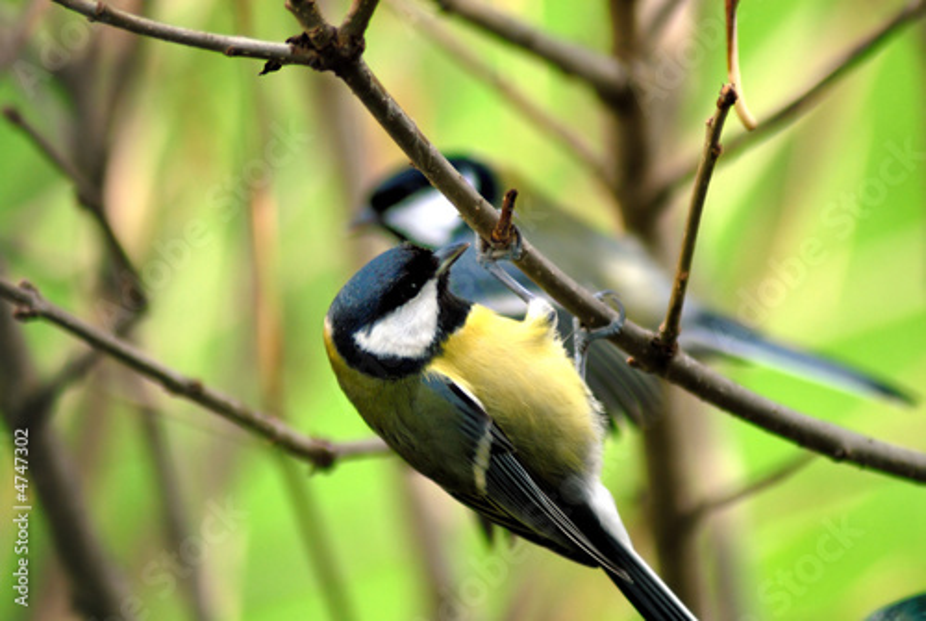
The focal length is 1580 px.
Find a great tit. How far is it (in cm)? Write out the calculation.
Position in the image: (595, 269)
Edges: (373, 191), (912, 403)
Apparent span = sqrt((912 - 373)**2 + (403 - 191)**2) = 579 px
Physical span ~ 13.0 cm
Depth = focal length * physical span / apparent span = 1580 * 13.0 / 579 = 35.5 cm
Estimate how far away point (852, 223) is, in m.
0.382
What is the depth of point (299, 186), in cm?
40.9
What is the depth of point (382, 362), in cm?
28.2
